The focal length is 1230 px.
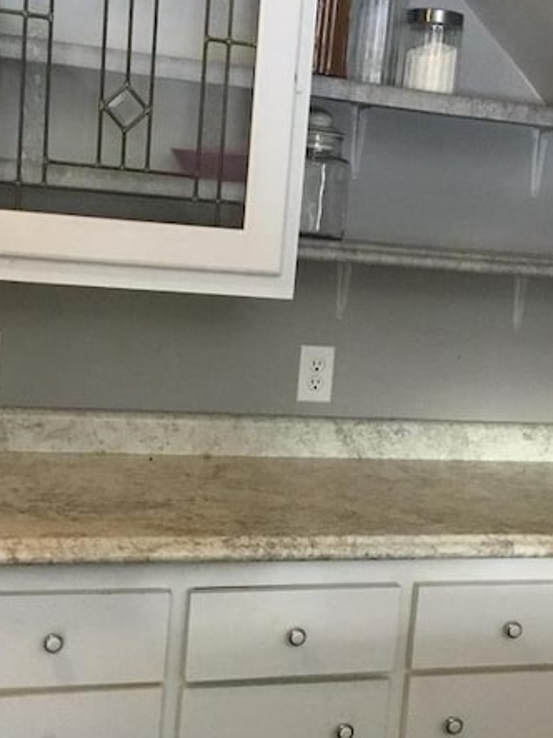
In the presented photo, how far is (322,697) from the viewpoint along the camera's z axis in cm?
186

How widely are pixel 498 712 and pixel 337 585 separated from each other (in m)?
0.36

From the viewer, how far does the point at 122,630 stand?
1.76 metres

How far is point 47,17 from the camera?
188 centimetres

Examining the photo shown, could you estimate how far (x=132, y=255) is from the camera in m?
1.92

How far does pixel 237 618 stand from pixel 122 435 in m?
0.59

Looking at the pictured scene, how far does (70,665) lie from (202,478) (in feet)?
1.58

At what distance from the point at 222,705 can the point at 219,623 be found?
0.41 ft

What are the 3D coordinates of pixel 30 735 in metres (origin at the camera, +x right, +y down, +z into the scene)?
(-0.34, 0.51, 1.74)

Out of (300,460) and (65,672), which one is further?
(300,460)

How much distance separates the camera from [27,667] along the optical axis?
1.73m

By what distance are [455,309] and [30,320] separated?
0.83m

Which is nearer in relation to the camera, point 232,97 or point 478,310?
point 232,97

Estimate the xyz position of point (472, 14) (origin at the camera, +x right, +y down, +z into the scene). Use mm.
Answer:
(382, -692, 2382)

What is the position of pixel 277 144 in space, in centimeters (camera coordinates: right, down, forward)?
(0, -35, 194)

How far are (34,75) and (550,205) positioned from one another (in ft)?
3.63

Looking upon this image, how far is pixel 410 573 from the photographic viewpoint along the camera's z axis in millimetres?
1871

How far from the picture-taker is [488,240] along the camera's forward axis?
2456mm

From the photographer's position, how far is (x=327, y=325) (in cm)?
238

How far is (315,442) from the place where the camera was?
94.1 inches
